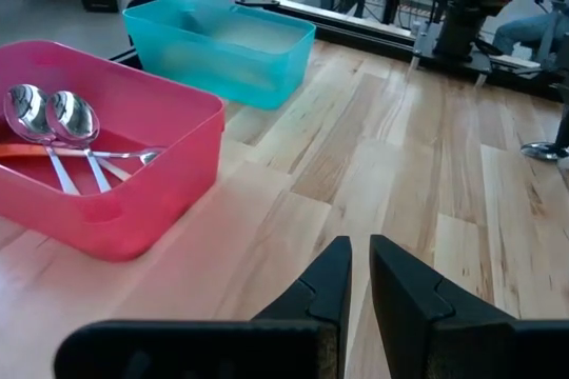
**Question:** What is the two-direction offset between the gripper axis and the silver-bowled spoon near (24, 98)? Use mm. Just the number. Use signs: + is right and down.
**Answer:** (-249, -35)

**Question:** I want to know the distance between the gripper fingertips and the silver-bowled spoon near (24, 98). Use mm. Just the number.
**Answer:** 306

